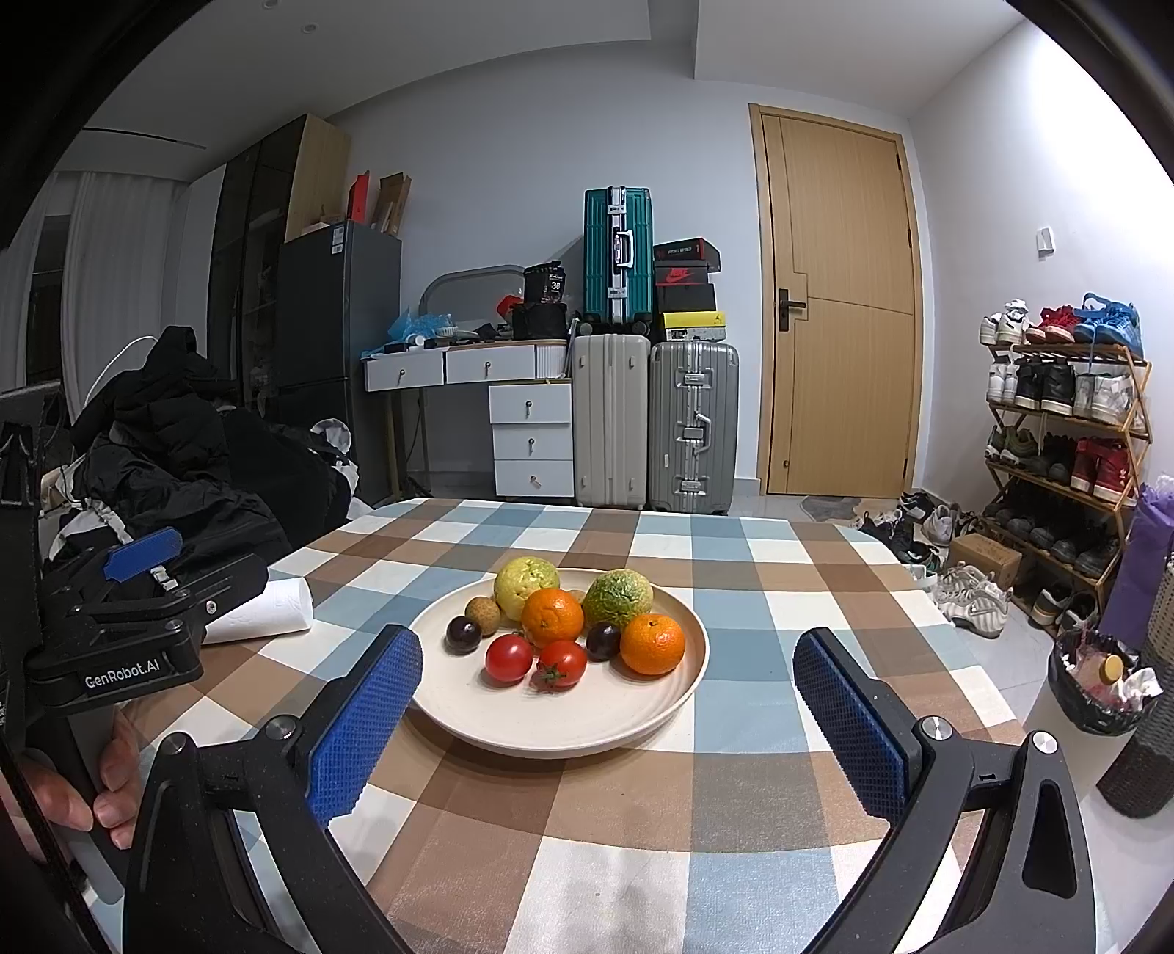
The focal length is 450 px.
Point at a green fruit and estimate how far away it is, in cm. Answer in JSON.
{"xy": [617, 597], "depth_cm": 29.9}
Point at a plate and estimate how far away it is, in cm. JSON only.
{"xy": [613, 707], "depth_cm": 24.4}
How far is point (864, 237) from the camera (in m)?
1.808
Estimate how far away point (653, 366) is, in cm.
170.7
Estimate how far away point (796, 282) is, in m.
1.950
